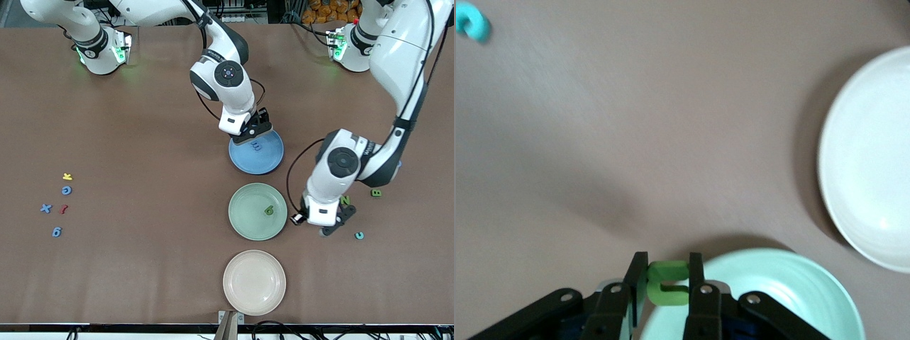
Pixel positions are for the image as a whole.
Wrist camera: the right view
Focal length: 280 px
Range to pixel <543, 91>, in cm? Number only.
21.7
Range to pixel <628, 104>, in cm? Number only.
22.7
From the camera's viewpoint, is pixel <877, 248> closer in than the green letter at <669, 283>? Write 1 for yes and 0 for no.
0
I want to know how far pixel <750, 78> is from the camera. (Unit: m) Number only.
0.241
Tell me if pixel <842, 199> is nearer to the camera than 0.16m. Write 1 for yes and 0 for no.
0
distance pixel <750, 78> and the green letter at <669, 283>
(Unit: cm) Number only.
18.1
